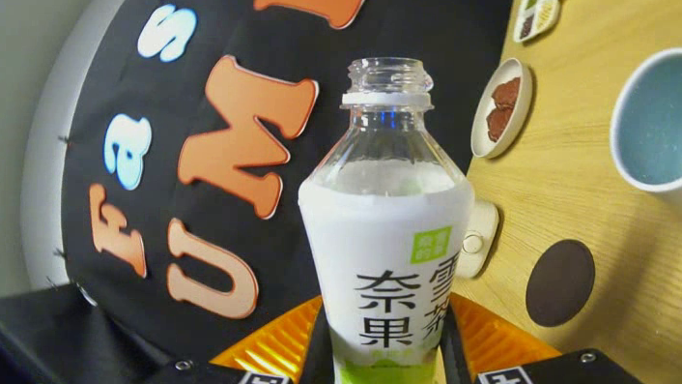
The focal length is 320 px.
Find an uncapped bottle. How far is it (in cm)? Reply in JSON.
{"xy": [386, 258], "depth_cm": 8.5}
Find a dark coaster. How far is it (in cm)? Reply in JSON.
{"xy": [560, 282], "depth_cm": 22.1}
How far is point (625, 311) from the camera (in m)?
0.136
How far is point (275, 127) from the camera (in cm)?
67.0
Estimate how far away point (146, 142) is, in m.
0.695
